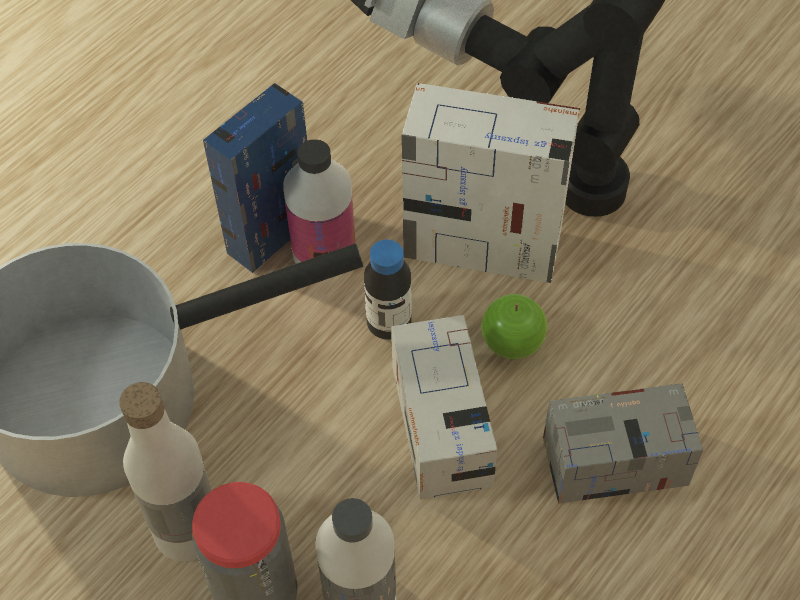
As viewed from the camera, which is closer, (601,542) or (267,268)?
(601,542)

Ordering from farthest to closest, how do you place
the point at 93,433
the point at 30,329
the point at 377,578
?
the point at 30,329 → the point at 93,433 → the point at 377,578

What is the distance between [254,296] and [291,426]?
0.140 m

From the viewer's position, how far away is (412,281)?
4.146 ft

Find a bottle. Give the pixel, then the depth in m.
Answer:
(318, 203), 1.177 m

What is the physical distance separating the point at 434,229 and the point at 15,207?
0.442 metres

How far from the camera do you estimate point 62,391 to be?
1194mm

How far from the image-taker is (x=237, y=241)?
1.243 metres

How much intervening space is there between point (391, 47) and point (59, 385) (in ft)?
1.768

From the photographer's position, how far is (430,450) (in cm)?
107.8

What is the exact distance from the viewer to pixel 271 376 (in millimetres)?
1205

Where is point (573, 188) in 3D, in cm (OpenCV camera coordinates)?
(17.5, -11.2, 128.4)

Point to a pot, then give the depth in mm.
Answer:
[99, 348], 1220 mm

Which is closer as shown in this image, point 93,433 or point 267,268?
point 93,433

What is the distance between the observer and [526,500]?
1131 mm

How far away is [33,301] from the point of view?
1194 mm

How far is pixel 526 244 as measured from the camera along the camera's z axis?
1.217m

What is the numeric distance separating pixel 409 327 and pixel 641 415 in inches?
8.60

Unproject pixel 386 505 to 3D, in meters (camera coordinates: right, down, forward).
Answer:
(-0.012, 0.182, 1.130)
